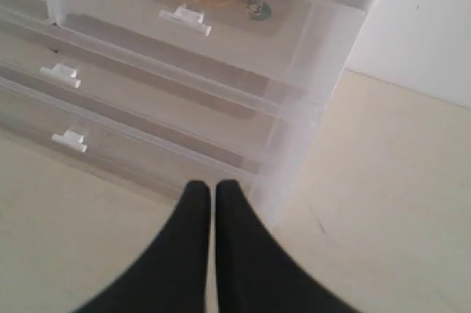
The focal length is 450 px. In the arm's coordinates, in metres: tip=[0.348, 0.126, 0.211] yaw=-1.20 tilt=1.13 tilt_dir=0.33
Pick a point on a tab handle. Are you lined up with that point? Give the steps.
Tab handle: at (186, 19)
Where the gripper would land if lowered vertically: below the picture
Offset right in the picture ≈ -0.014 m
Offset up in the picture ≈ 0.155 m
Picture right, in the arm's axes = (cos(yaw), sin(yaw)) = (cos(-1.20), sin(-1.20)) = (0.362, -0.932)
Picture up, in the arm's axes = (-sin(yaw), cos(yaw)) = (0.932, 0.362)
Move = offset right · picture right + offset up · picture up = -0.014 · (0.362, -0.932) + 0.155 · (0.932, 0.362) = (0.139, 0.069) m
Goal = tip + move = (0.348, 0.126) + (0.139, 0.069) = (0.487, 0.195) m
Distance to move = √(0.139² + 0.069²) = 0.155 m
Lined up (within 0.02 m)? 0.155 ≥ 0.02, so no
